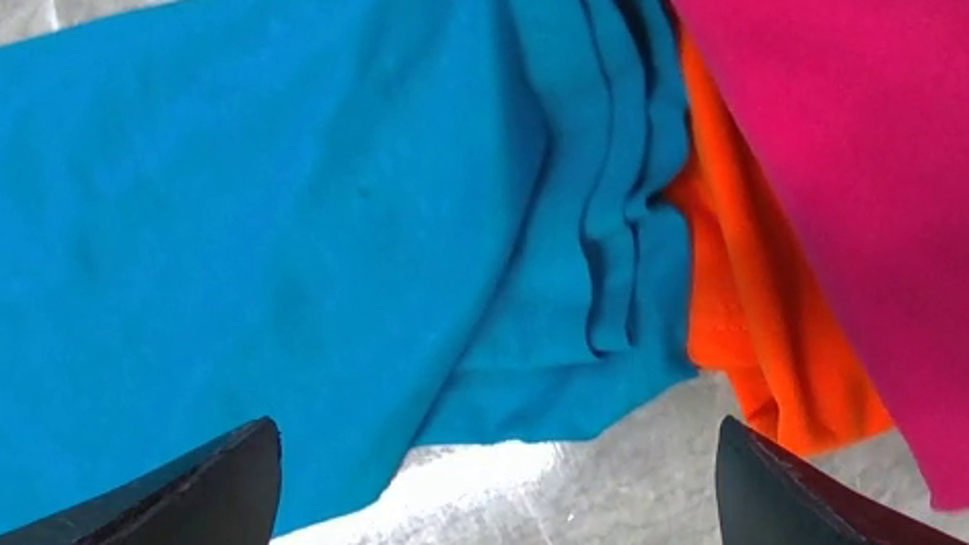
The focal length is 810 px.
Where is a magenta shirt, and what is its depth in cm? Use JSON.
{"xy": [916, 122], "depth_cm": 16.2}
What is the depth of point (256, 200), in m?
0.255
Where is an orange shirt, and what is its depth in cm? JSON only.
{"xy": [756, 328], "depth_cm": 21.0}
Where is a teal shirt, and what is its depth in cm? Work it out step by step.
Pixel: (219, 225)
Edge pixels: (169, 5), (329, 520)
Size in the image = sqrt((329 - 169)**2 + (520 - 5)**2) = 539 px
Actual size ~ 17.2 cm
Depth = focal length * actual size / size in the image = 810 * 17.2 / 539 = 25.8 cm
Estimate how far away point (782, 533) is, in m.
0.109
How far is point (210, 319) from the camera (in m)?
0.267
